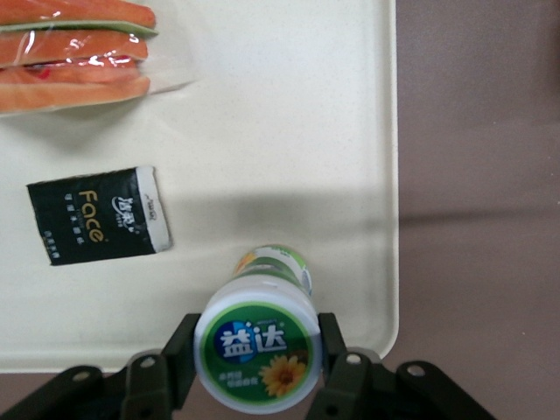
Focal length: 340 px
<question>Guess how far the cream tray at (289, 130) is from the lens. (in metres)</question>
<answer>I'd say 0.209 metres.</answer>
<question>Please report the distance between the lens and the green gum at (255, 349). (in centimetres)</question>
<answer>About 13.5 centimetres.</answer>
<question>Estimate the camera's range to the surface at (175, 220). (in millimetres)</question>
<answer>Its depth is about 227 millimetres.</answer>
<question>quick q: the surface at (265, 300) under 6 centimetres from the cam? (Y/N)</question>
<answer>N</answer>
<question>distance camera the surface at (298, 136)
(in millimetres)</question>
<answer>The camera is 209 millimetres from the surface at (298, 136).</answer>
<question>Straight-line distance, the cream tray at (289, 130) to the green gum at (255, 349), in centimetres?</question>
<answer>~12.9 centimetres</answer>
